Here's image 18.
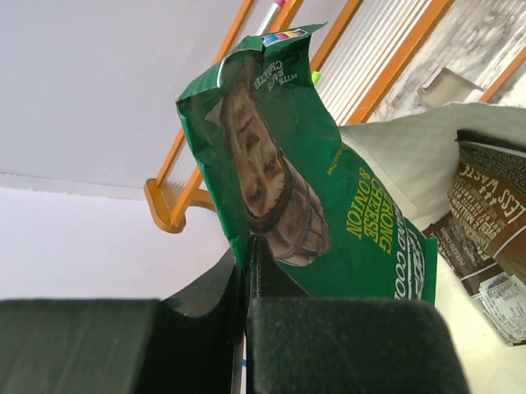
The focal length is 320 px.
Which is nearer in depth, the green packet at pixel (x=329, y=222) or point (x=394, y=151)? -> the green packet at pixel (x=329, y=222)
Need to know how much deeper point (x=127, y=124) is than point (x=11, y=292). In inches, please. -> around 5.3 in
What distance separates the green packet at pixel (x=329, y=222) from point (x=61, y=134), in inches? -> around 20.8 in
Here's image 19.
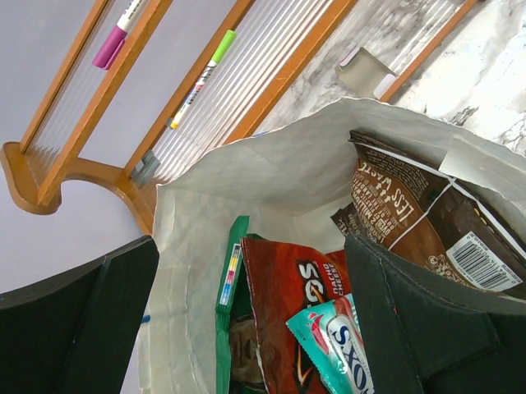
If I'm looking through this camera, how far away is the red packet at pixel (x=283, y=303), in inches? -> around 11.4 in
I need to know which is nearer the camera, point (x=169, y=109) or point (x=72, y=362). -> point (x=72, y=362)
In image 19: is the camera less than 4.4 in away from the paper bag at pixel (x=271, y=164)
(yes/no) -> no
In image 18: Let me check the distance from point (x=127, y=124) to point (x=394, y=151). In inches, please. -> around 18.6 in
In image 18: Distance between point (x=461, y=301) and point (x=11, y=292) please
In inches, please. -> around 23.6 in
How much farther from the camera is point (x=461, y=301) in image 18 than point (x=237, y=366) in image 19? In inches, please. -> 5.5 in
